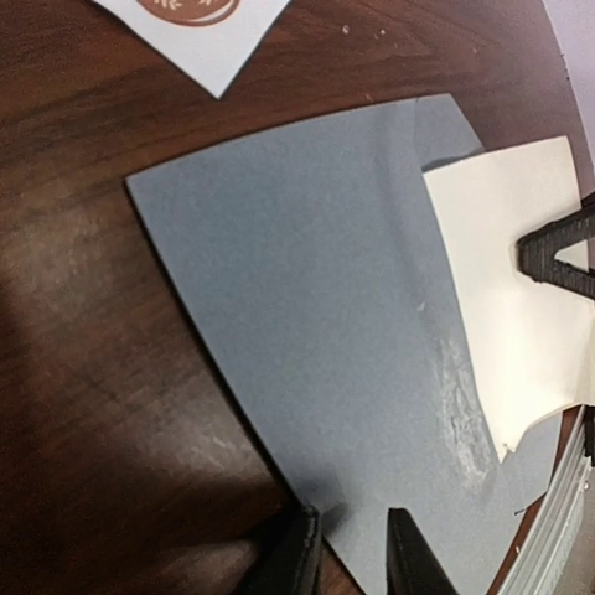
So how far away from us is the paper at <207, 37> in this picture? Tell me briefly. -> I'd estimate 7.7 centimeters.
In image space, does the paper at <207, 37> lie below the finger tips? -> No.
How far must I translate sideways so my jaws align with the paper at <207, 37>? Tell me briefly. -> Looks like 3.3 centimeters left.
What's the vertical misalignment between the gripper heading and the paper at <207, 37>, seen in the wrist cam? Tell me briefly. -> A correction of 11.1 centimeters up.
